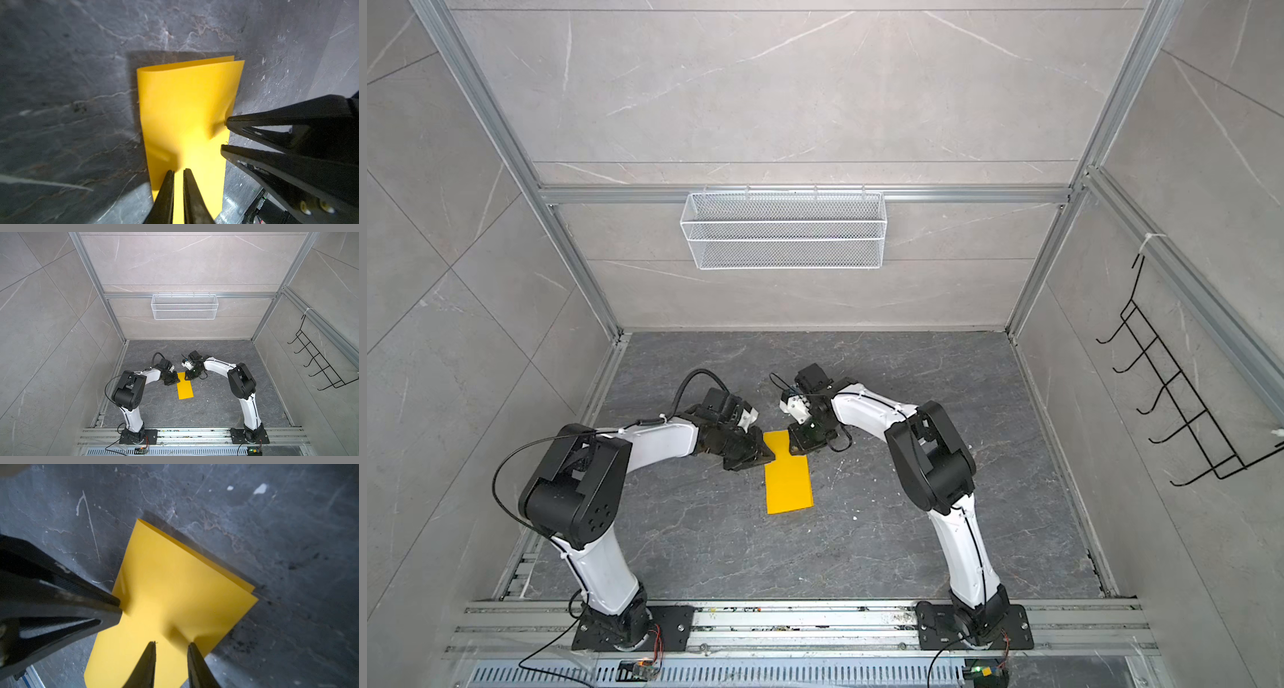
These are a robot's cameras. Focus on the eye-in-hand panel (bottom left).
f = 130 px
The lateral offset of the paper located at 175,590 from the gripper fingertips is 0.4 centimetres right.
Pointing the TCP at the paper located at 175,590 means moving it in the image up.
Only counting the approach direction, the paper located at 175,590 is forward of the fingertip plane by 1.9 centimetres.
